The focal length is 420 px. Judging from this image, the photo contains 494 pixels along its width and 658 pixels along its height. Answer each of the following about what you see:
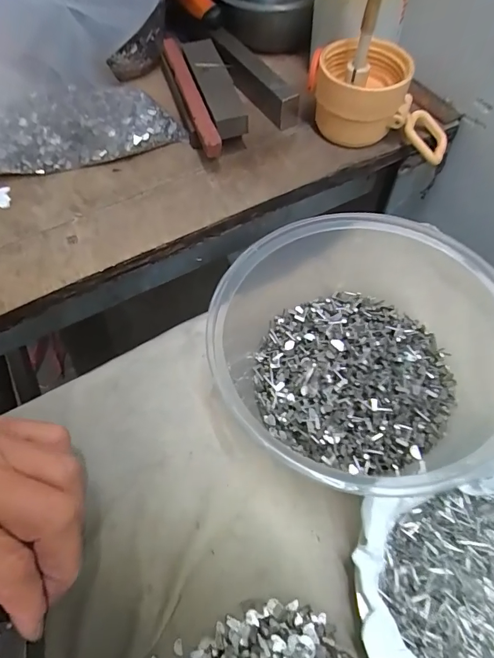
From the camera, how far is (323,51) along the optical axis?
29.2 centimetres

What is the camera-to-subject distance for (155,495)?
0.723 ft

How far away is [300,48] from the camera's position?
37.4 cm

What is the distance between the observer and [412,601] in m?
0.192

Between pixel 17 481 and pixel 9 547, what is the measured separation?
24mm

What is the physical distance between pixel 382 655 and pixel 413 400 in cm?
10.9

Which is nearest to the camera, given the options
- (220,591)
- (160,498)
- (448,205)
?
(220,591)

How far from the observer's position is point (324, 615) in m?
0.192

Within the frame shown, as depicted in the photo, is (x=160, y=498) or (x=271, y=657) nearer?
(x=271, y=657)

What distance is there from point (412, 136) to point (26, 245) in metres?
0.281

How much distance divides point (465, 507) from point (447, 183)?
0.273 meters

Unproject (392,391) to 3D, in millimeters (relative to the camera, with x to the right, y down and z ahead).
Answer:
(75, 32, 215)

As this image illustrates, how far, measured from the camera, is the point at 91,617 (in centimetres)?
19.7

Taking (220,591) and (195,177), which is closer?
(220,591)

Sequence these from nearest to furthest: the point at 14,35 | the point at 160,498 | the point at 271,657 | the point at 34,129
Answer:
the point at 271,657 < the point at 160,498 < the point at 14,35 < the point at 34,129

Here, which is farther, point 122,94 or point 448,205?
point 448,205

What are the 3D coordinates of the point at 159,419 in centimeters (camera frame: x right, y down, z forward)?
(-5.0, 5.2, 24.3)

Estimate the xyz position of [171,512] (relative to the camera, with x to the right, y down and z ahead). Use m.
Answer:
(-0.039, 0.094, 0.216)

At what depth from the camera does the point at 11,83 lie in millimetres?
320

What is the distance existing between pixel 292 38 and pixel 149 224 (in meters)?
0.223

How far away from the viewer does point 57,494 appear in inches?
6.67

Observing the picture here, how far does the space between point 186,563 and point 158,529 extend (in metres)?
0.021

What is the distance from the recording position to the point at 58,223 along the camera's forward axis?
0.950ft
